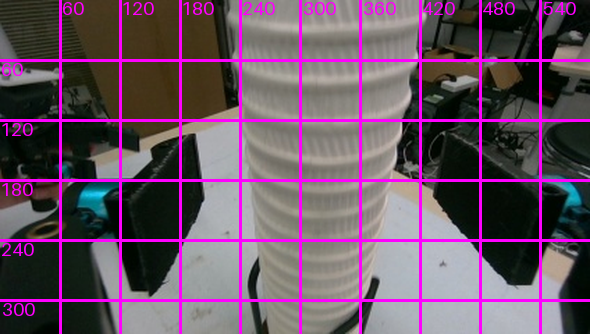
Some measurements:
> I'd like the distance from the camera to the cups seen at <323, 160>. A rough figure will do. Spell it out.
Twelve centimetres
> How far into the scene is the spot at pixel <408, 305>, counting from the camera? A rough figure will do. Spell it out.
Thirty-three centimetres
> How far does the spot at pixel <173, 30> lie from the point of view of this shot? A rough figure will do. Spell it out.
One hundred seventy-three centimetres
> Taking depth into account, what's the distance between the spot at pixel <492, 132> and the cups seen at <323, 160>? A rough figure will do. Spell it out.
One hundred ninety-four centimetres
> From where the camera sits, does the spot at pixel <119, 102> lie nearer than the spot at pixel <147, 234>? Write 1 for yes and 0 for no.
0
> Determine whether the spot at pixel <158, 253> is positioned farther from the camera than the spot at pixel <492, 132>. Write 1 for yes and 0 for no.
0
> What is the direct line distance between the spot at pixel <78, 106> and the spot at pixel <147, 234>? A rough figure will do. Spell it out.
Two hundred thirty-two centimetres
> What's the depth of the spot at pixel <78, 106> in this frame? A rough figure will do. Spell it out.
One hundred ninety-two centimetres
